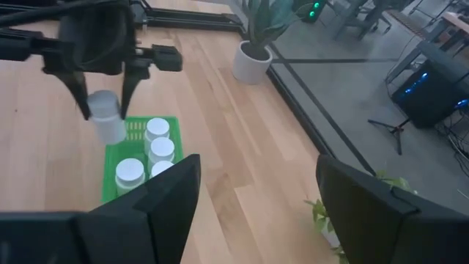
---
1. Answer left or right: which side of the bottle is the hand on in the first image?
right
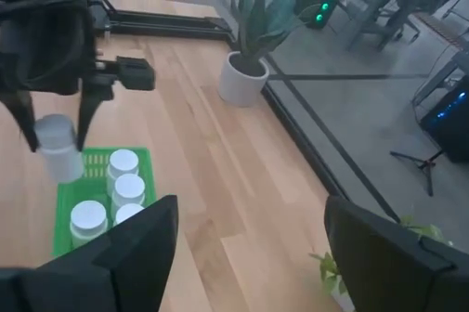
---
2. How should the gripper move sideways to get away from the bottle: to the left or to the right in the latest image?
right
